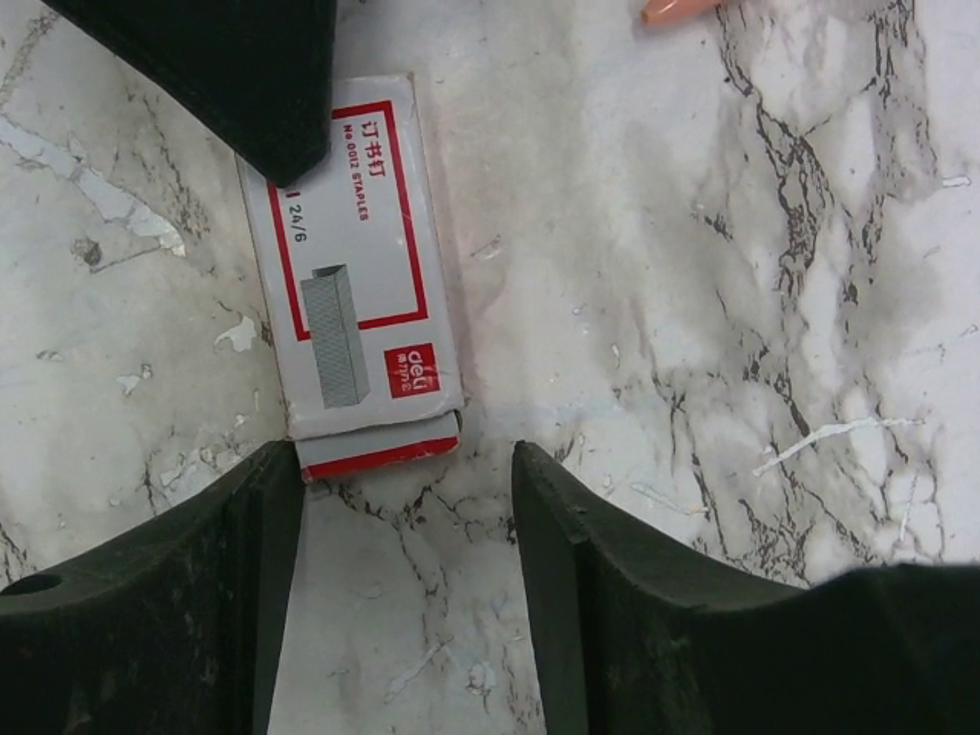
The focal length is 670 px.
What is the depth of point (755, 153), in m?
0.15
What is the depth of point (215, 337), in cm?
14.9
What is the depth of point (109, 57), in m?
0.14
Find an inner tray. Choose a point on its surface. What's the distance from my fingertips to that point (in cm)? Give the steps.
Where the fingertips would meet: at (404, 455), depth: about 14.9 cm
Inner tray: at (380, 447), depth: about 14.4 cm
Forward = object depth - fingertip depth = 14.4 - 14.9 = -0.5 cm
Right of the fingertips: about -0.5 cm
Down from the fingertips: about -0.2 cm
Distance = sqrt(forward^2 + right^2 + down^2) = sqrt((-0.5)^2 + (-0.5)^2 + (-0.2)^2) = 0.7 cm
